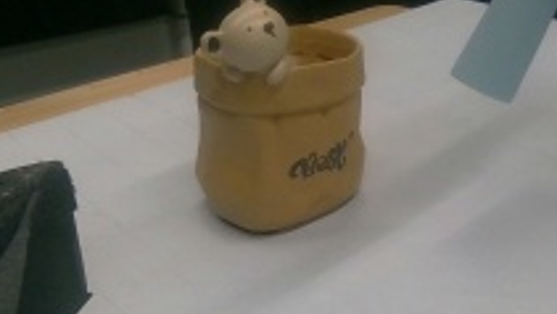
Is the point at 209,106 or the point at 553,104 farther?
the point at 553,104

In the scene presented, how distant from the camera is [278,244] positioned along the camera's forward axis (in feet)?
0.866

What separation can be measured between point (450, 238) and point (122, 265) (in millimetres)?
149

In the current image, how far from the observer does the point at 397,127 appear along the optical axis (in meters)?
0.368

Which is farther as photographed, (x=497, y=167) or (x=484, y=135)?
(x=484, y=135)

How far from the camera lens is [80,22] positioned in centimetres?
181.1

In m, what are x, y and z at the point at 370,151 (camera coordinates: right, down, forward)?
(0.056, -0.003, 0.342)

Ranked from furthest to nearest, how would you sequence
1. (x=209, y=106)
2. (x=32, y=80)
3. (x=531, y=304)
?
(x=32, y=80), (x=209, y=106), (x=531, y=304)

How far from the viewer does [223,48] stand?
22.7 cm

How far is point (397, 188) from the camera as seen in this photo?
0.301 metres

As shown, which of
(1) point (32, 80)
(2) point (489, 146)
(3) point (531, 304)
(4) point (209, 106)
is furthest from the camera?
(1) point (32, 80)

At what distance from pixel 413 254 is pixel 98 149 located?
21.0 cm

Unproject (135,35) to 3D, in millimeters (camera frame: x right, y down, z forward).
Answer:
(-430, -366, 1856)

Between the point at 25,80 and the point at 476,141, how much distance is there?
5.261 feet

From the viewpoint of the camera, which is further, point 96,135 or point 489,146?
point 96,135

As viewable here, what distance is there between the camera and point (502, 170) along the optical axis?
31.2cm

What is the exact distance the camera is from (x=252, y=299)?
23.0 cm

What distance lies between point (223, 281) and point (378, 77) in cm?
26.0

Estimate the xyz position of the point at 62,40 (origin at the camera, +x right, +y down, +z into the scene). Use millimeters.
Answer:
(-612, -325, 1746)

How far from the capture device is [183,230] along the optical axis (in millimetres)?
278

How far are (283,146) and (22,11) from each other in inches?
66.71

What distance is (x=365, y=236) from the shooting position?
265 mm

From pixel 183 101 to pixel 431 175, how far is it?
0.651 feet
